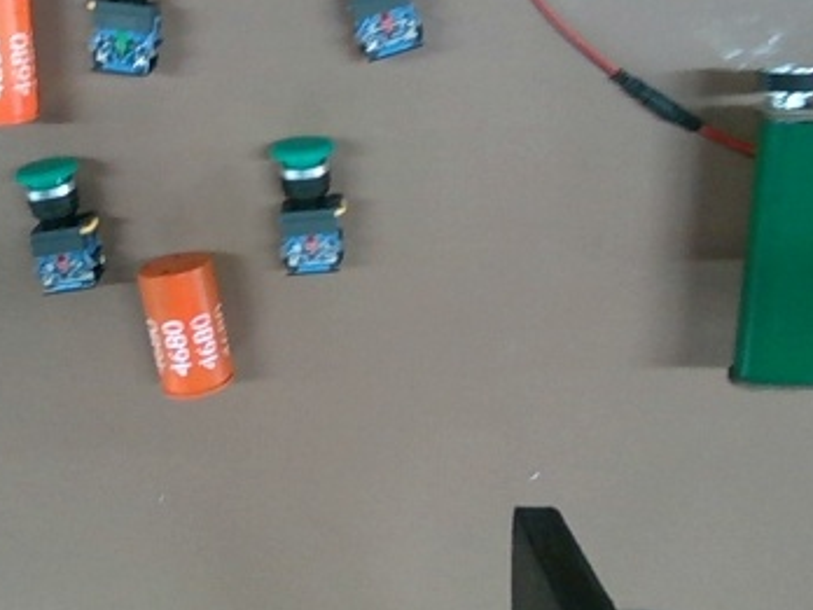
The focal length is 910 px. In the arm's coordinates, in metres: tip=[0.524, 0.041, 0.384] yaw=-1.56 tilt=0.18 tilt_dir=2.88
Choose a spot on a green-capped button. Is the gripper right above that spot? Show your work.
Green-capped button: pixel (297, 150)
Going straight down, the gripper lands at: (323, 120)
Gap right in the image ≈ -0.014 m
Gap up in the image ≈ -0.012 m
Image right, in the arm's axes = (cos(yaw), sin(yaw)) = (cos(-1.56), sin(-1.56)) = (0.011, -1.000)
Image up, in the arm's axes = (-sin(yaw), cos(yaw)) = (1.000, 0.011)
Move = gap right · image right + gap up · image up = -0.014 · (0.011, -1.000) + (-0.012) · (1.000, 0.011) = (-0.012, 0.014) m
Target = tip + move = (0.524, 0.041) + (-0.012, 0.014) = (0.512, 0.055) m
Distance to move = √((-0.012)² + 0.014²) = 0.018 m
Lined up (within 0.02 m)? 0.018 < 0.02, so yes
